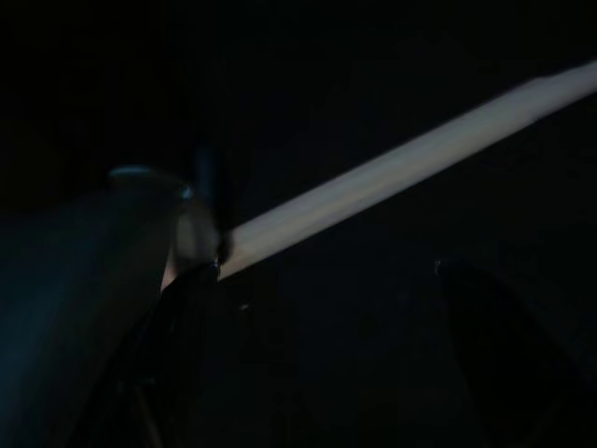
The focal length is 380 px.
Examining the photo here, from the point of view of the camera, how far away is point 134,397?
0.065 meters
